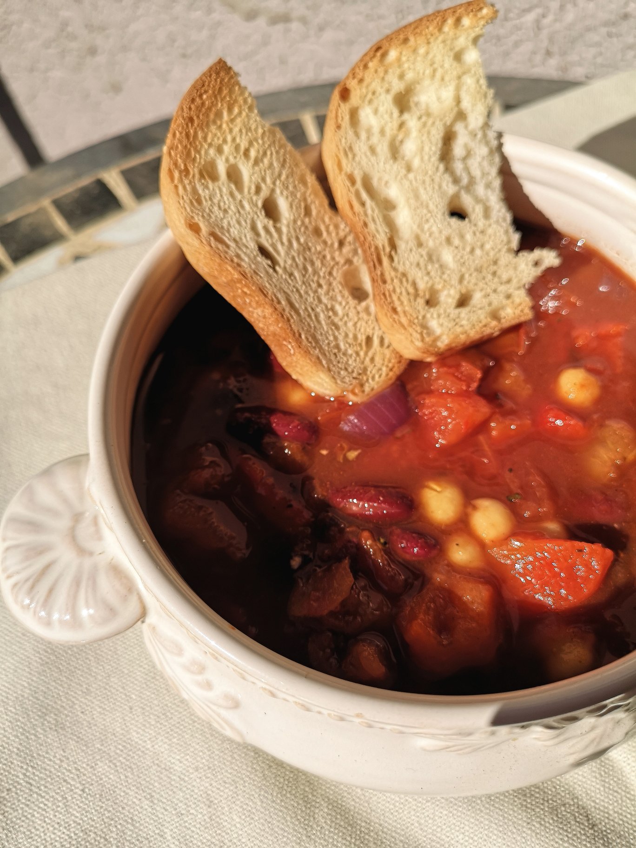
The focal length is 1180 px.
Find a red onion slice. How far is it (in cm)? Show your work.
Position in the image: (378, 414)
Endpoints: (347, 434), (408, 396)
Size in the image = √((408 − 347)² + (434 − 396)²) = 72 px
Real size ≈ 1.9 cm
Depth = focal length × real size ÷ size in the image = 1180 × 1.9 ÷ 72 = 31.1 cm
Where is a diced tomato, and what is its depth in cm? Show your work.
Position in the image: (551, 570)
Endpoints: (494, 558), (605, 573)
Size in the image = √((605 − 494)² + (573 − 558)²) = 112 px
Real size ≈ 2.7 cm
Depth = focal length × real size ÷ size in the image = 1180 × 2.7 ÷ 112 = 28.4 cm
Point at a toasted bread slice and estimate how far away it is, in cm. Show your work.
Position in the image: (272, 240)
Endpoints: (183, 97), (366, 395)
Size in the image = √((366 − 183)² + (395 − 97)²) = 350 px
Real size ≈ 9.2 cm
Depth = focal length × real size ÷ size in the image = 1180 × 9.2 ÷ 350 = 31.0 cm
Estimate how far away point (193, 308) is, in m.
0.33
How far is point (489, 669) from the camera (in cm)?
27.5
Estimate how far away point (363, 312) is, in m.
0.33
